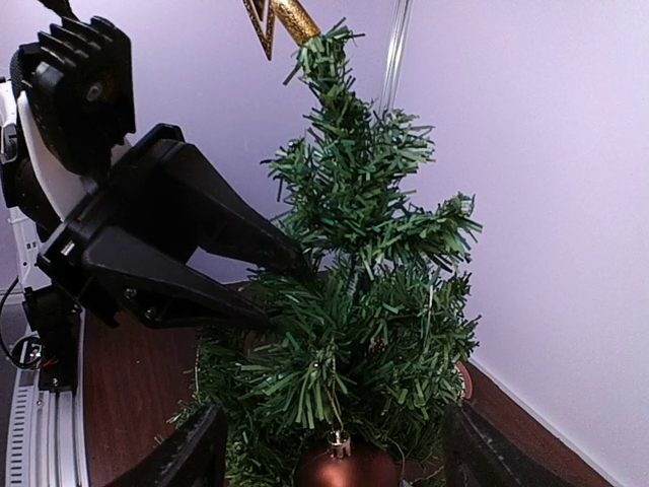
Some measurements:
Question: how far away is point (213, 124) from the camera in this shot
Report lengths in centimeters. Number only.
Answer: 66.1

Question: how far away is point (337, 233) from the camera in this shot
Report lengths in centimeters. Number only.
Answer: 16.2

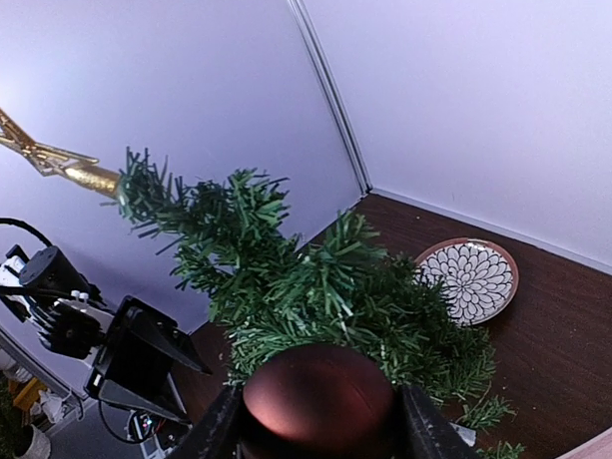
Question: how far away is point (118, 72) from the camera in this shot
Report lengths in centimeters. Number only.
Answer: 56.2

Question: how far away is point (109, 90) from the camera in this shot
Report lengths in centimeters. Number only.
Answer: 56.5

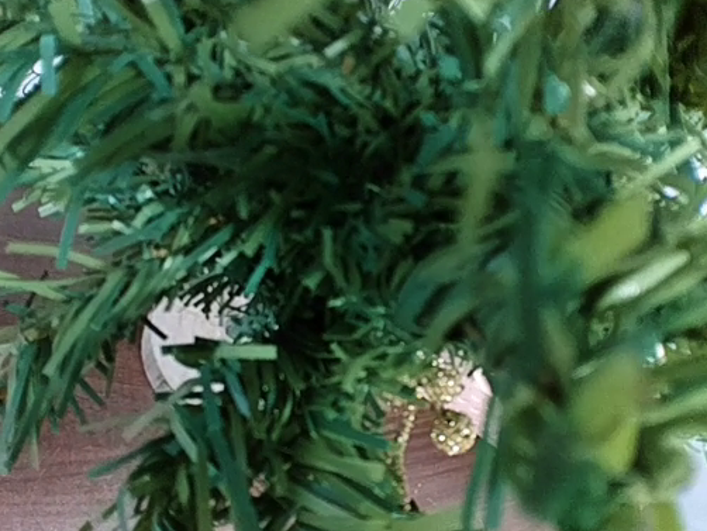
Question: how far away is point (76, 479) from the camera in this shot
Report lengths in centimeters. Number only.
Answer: 21.5

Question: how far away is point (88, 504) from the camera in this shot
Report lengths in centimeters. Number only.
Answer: 21.2

